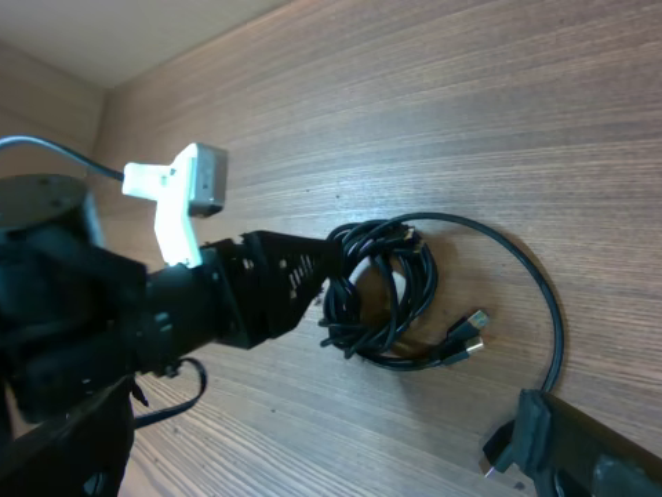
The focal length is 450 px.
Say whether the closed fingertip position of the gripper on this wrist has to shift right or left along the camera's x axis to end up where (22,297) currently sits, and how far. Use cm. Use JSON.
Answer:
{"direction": "left", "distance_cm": 13.7}

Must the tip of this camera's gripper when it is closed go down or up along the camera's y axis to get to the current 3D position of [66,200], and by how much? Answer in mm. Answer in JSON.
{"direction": "up", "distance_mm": 57}

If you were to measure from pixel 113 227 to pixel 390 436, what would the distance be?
630mm

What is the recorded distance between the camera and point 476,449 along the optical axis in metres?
0.310

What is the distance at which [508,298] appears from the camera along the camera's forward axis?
316 millimetres

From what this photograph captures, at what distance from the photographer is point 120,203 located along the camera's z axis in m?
0.776

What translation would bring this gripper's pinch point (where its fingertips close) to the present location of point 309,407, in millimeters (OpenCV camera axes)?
(-19, 113, 319)

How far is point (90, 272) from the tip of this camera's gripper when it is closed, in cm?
16.8

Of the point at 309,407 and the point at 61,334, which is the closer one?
the point at 61,334

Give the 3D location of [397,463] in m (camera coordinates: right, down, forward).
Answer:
(0.052, 0.166, 0.345)

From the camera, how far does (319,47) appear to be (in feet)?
1.668

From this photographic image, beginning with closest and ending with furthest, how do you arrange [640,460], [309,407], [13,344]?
[640,460]
[13,344]
[309,407]

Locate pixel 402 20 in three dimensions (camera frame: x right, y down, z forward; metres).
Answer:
(0.069, -0.223, 0.434)

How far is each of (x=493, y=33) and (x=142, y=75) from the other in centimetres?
68.7

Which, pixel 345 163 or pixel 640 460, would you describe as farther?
pixel 345 163

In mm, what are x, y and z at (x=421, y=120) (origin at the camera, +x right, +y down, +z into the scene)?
(80, -113, 395)

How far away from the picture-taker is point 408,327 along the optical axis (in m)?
0.363

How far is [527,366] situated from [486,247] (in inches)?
3.48

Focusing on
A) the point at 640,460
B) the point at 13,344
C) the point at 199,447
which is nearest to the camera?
the point at 640,460

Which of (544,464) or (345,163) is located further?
(345,163)

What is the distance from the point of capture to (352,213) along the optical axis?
42.6 cm

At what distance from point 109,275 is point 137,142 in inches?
25.01

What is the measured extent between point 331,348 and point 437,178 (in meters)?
0.178

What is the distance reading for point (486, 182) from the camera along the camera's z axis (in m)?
0.344

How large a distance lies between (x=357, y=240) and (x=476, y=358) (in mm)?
131

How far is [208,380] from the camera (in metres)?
0.519

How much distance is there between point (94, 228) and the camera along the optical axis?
0.712 feet
